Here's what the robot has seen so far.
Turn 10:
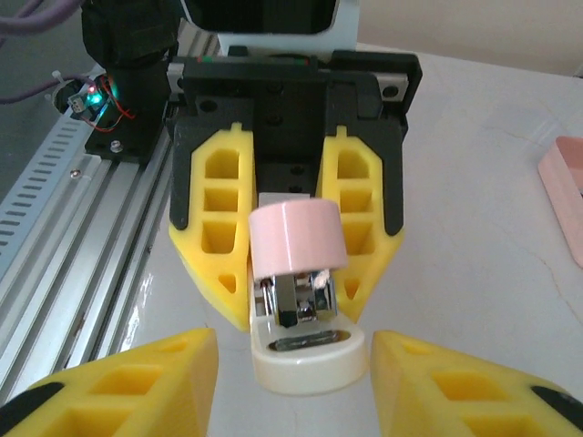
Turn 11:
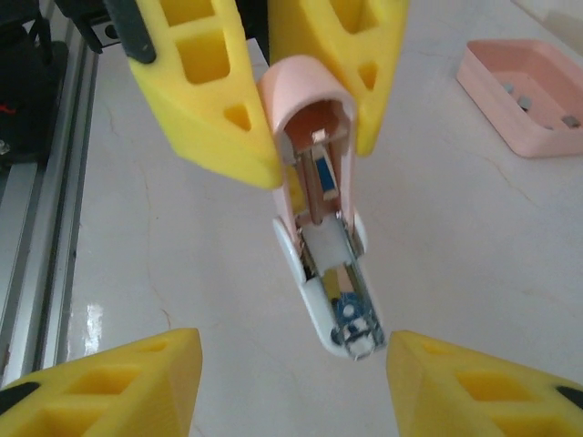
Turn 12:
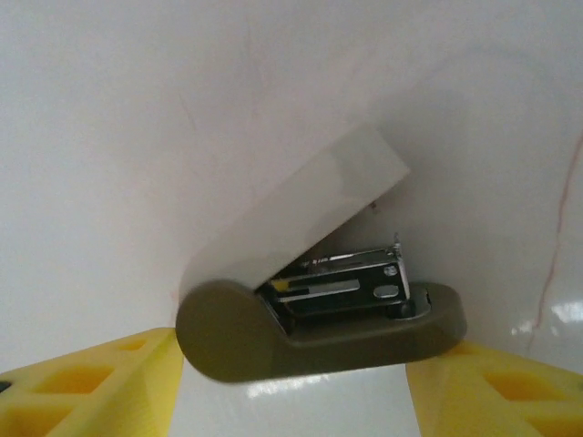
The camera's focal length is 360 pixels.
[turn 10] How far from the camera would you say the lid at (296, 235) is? Close to 7.6 cm.
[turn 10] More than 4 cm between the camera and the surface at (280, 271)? Yep.
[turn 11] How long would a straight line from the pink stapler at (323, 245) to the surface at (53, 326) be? 22.6 cm
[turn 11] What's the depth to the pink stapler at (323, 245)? I'd say 12.2 cm.
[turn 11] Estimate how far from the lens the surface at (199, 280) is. The surface at (199, 280) sits about 27.3 cm away.
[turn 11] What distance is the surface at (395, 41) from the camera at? About 8.4 cm.
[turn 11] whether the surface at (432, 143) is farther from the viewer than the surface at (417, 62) Nope.
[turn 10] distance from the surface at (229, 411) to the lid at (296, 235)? It's about 24.2 cm.
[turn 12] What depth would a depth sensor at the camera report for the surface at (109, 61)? Its depth is about 10.7 cm.
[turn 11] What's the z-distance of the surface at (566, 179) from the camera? I'd estimate 38.0 cm.
